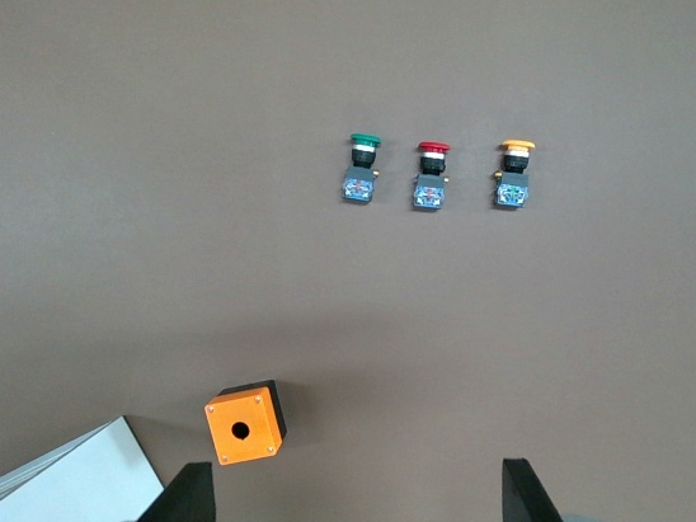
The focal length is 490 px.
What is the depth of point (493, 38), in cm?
59.1
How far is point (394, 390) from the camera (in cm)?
64.9
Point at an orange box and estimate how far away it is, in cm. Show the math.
Position in the image: (244, 415)
Opposite edges: (211, 432), (282, 414)
Span in the image = √((282 − 211)² + (432 − 414)²) = 73 px
True span ≈ 8.9 cm
Distance = focal length × true span / span in the image = 490 × 8.9 / 73 = 59.7 cm
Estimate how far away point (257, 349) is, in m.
0.645
